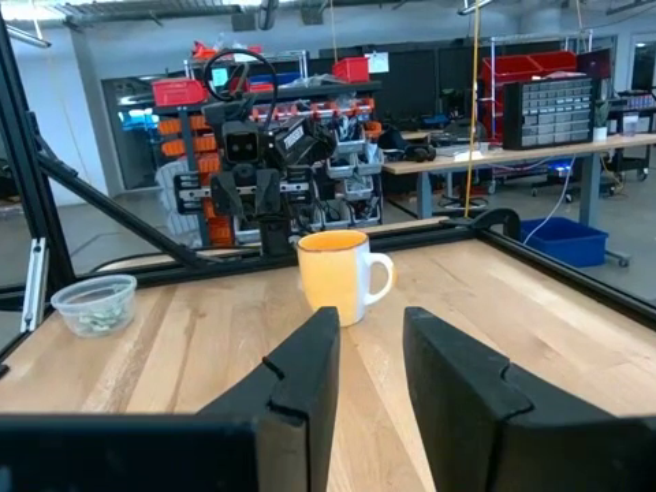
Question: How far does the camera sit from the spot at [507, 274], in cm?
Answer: 64.0 cm

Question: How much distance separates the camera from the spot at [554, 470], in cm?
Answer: 4.7 cm

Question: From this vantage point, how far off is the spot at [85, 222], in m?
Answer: 4.774 m

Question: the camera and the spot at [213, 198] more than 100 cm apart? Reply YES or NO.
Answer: NO

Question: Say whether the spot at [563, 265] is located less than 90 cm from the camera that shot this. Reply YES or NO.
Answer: YES

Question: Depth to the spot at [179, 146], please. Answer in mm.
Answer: 2629 mm

